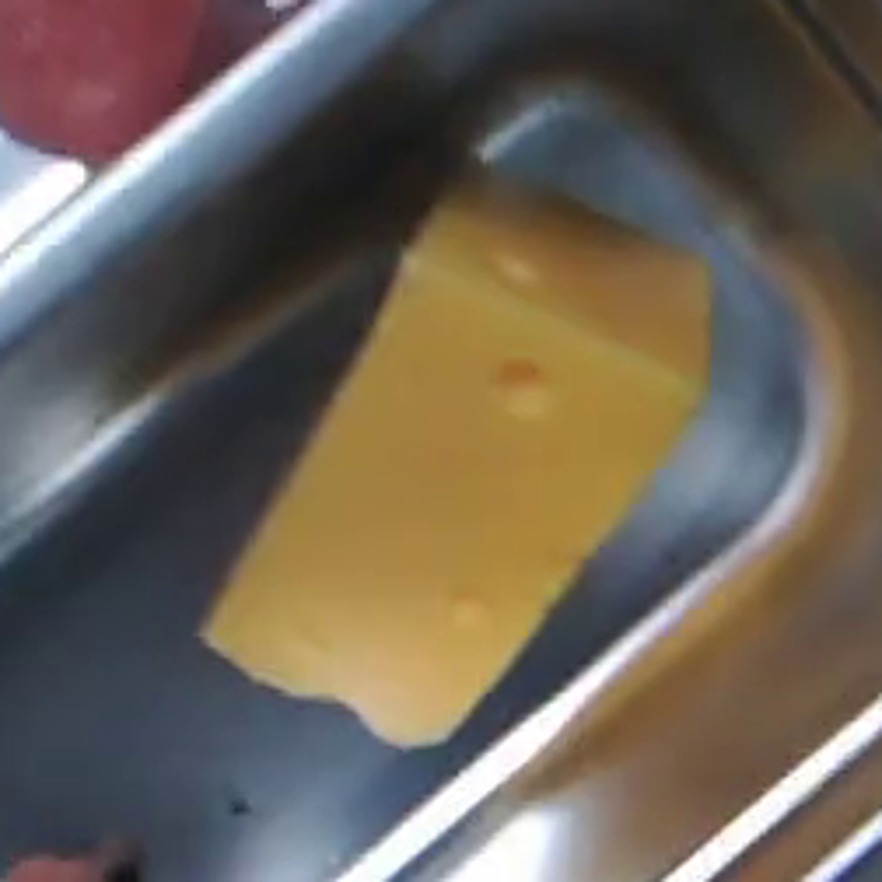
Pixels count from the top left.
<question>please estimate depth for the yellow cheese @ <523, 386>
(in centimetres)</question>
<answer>17.0</answer>
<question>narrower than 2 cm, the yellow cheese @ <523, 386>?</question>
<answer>No</answer>
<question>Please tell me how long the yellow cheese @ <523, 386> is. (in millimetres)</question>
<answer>63</answer>
